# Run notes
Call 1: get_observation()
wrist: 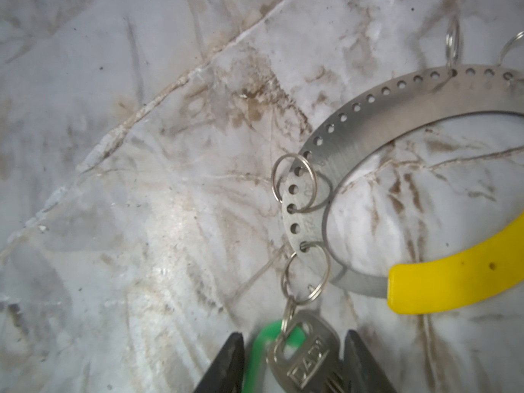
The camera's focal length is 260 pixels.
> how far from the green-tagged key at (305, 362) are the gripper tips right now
Roughly 0.9 cm.
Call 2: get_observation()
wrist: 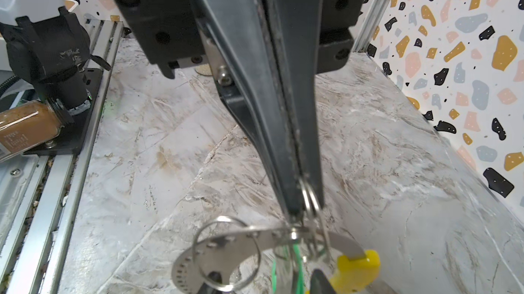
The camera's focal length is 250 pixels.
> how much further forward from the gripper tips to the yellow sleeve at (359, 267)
Roughly 0.6 cm.
